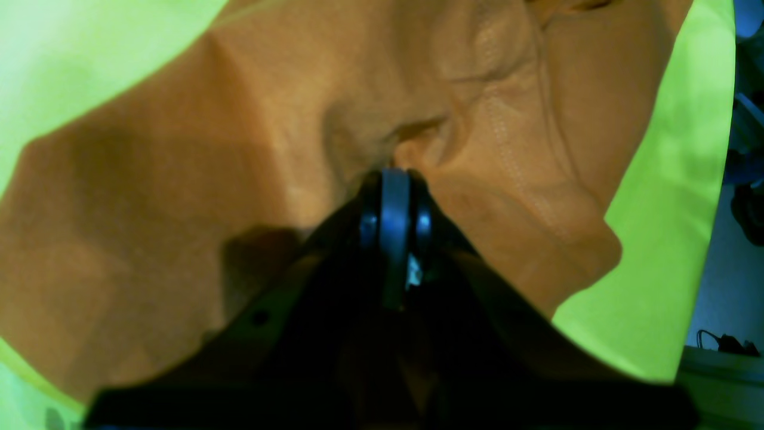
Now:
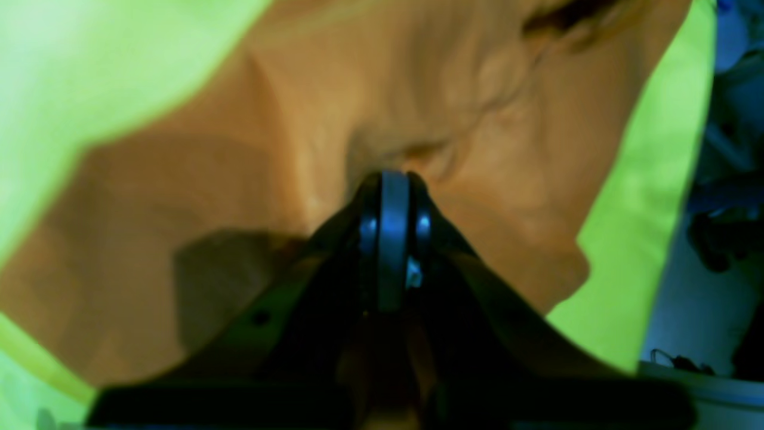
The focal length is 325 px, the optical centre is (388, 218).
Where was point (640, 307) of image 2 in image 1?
[681, 290]
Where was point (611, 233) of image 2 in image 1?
[647, 208]
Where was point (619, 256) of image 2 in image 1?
[656, 233]
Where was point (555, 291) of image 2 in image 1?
[582, 273]
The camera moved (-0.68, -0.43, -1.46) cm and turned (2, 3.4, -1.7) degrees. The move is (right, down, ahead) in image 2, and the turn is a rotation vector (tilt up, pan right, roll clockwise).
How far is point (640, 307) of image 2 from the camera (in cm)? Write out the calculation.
Same point in image 1: (681, 290)
Lens distortion: small
With the camera's turn undone = (681, 290) rotated by (-2, -3.4, 1.7) degrees = (648, 306)
Parallax in x = 648 − 640 = 8 px, too small to triangulate
Depth by eye ≈ 18.1 cm
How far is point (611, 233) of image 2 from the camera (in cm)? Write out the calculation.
Same point in image 1: (647, 208)
Lens distortion: small
With the camera's turn undone = (647, 208) rotated by (-2, -3.4, 1.7) degrees = (617, 227)
Parallax in x = 617 − 611 = 6 px, too small to triangulate
Depth by eye ≈ 18.0 cm
